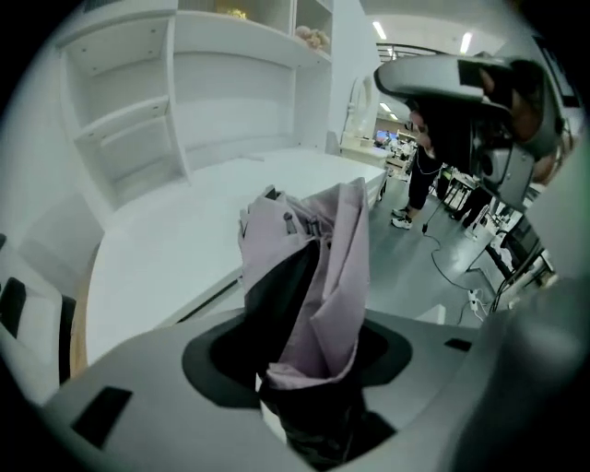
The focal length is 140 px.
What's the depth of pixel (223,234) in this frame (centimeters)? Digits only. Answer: 19.1
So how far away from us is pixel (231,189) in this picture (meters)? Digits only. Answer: 0.307
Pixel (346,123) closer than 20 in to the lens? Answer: no
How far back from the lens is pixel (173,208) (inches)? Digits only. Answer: 9.6
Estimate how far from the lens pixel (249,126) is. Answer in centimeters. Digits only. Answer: 56.6
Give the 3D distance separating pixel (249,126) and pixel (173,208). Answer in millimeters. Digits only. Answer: 583
